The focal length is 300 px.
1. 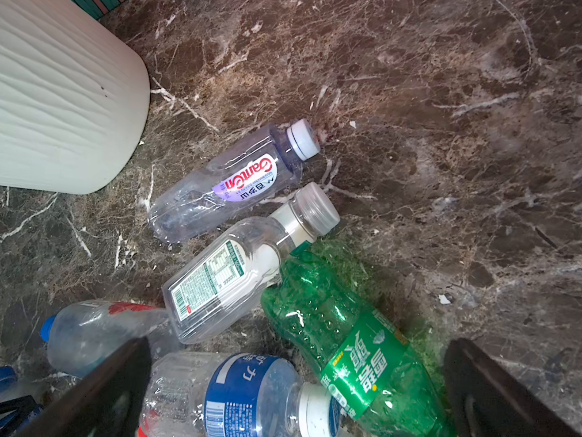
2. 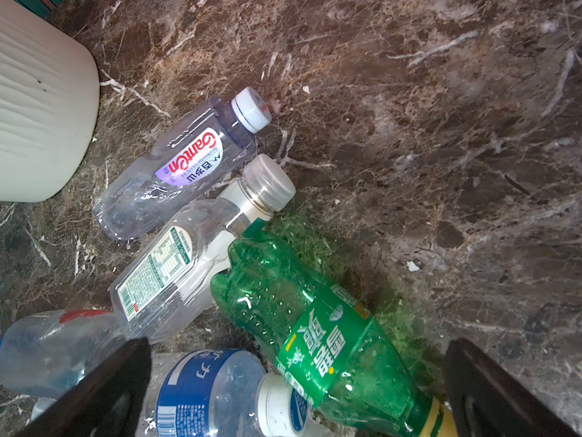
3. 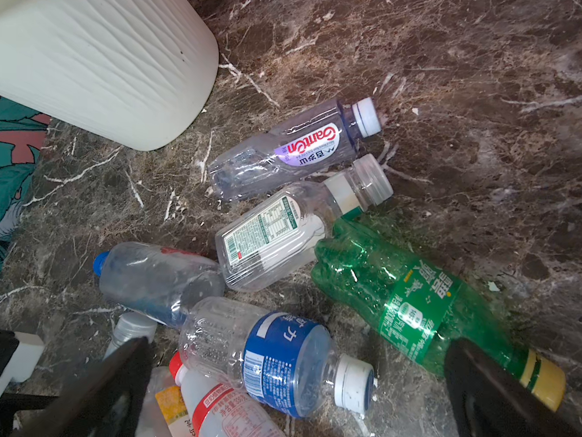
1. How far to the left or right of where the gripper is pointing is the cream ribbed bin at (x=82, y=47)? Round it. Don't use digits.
left by twenty-one centimetres
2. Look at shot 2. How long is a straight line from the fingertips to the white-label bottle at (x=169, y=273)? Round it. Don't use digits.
fifteen centimetres
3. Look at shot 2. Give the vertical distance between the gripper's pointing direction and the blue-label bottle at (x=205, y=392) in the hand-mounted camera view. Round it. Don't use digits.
down by eleven centimetres
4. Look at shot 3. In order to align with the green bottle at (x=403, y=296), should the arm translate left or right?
right
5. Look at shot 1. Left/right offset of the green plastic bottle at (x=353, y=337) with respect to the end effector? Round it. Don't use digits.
right by four centimetres
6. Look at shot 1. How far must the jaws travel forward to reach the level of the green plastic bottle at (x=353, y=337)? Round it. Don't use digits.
seven centimetres
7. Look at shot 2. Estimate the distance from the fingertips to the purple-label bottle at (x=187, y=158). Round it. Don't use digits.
eighteen centimetres
